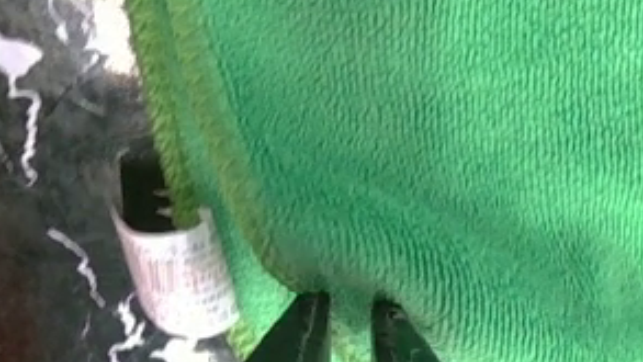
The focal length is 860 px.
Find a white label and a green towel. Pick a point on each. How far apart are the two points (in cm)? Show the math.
White label: pixel (178, 270), depth: about 15.1 cm
Green towel: pixel (600, 18), depth: about 13.4 cm
Difference in the image plane: about 8.1 cm
Depth difference = 15.1 - 13.4 = 1.7 cm
Total distance = sqrt(difference in the image plane^2 + depth difference^2) = sqrt(8.1^2 + 1.7^2) = 8.3 cm
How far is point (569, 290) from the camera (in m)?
0.16
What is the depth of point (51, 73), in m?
0.14
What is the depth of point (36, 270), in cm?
16.6
